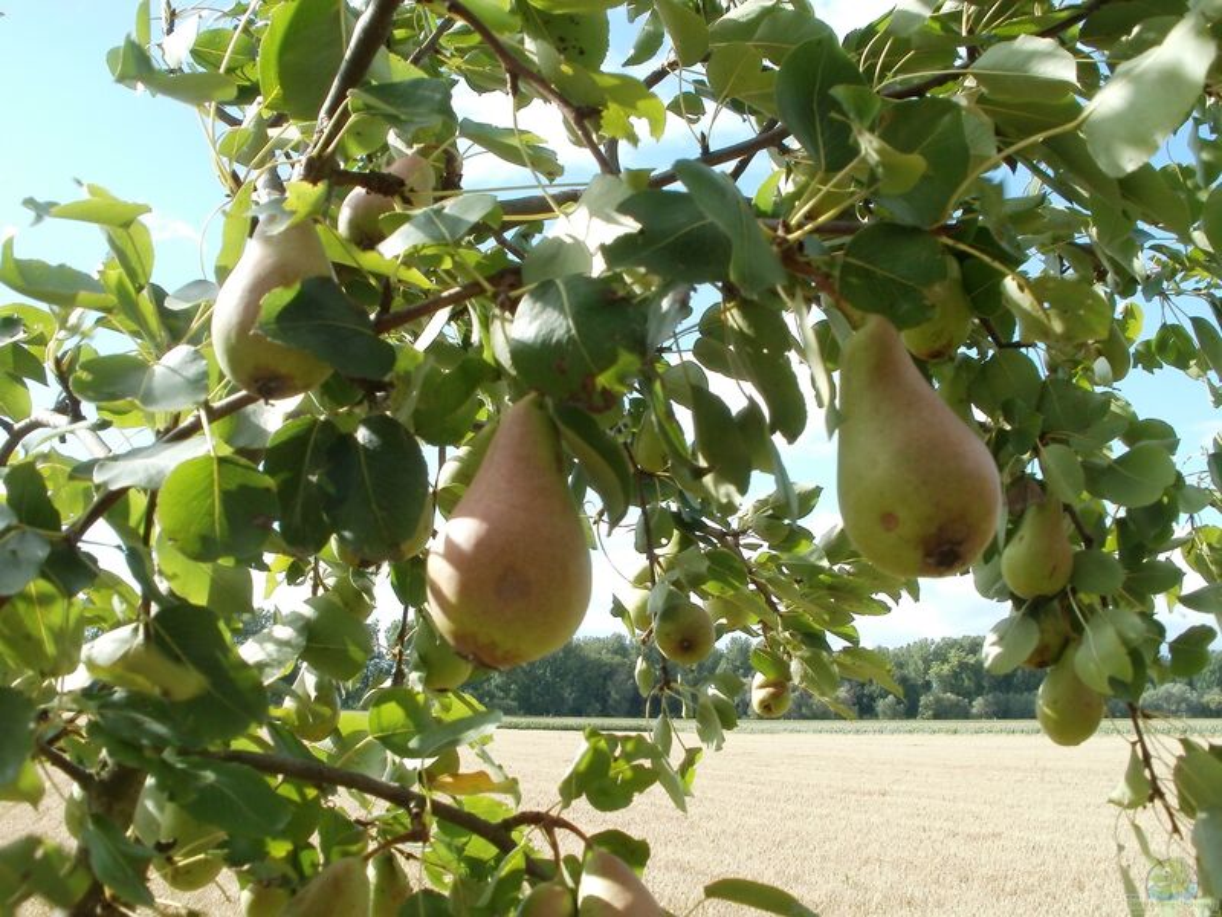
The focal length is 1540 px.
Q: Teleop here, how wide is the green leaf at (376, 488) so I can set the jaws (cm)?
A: Around 4.1 cm across.
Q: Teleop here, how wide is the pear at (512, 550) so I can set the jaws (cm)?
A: Around 5.4 cm across.
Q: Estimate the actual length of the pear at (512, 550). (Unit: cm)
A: I make the pear at (512, 550) about 9.6 cm.
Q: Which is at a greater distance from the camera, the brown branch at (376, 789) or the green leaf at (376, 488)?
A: The brown branch is more distant.
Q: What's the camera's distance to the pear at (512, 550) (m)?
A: Its depth is about 0.544 m.
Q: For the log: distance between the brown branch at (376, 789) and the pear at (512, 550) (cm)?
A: Close to 22.2 cm.
